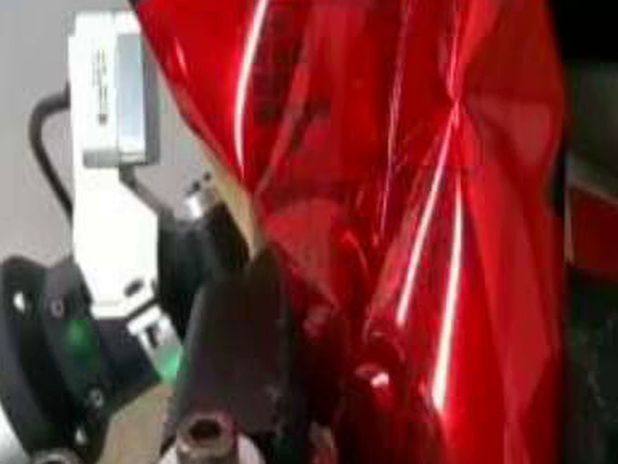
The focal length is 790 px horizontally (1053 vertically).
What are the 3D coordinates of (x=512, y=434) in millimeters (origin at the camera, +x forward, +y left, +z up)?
(93, -25, -18)

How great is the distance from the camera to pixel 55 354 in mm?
299

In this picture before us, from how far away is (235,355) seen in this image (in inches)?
3.89

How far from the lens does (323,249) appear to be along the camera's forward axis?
0.098m

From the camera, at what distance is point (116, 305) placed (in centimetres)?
29.4

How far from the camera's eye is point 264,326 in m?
0.102

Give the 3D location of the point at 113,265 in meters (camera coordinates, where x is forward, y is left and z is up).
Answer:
(0.294, 0.072, -0.010)

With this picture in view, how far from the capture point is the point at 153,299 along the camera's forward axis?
0.962 ft

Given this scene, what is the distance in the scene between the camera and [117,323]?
0.968 feet

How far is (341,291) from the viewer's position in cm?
9.9

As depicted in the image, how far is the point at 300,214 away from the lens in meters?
0.098
